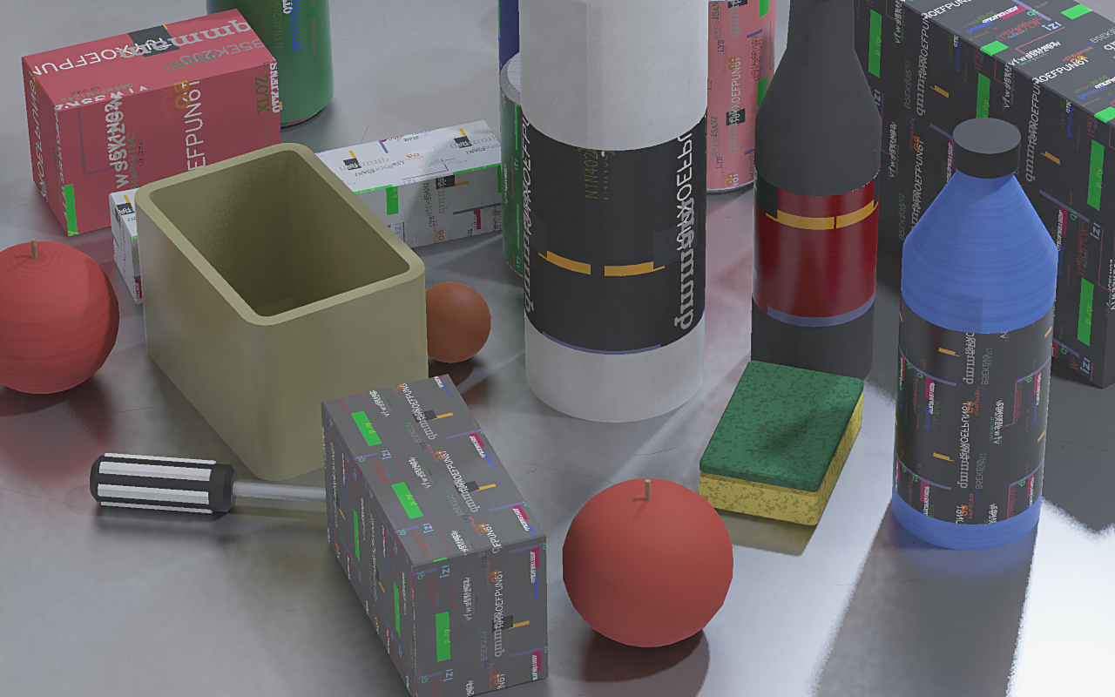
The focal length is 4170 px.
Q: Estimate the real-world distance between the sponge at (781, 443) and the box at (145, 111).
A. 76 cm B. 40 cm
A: B
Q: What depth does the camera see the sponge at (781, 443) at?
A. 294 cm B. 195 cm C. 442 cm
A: B
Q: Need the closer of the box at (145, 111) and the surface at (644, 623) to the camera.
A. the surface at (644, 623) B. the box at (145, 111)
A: A
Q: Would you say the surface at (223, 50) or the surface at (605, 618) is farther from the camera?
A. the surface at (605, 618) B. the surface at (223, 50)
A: B
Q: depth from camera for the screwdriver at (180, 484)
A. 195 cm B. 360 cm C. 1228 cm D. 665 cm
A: A
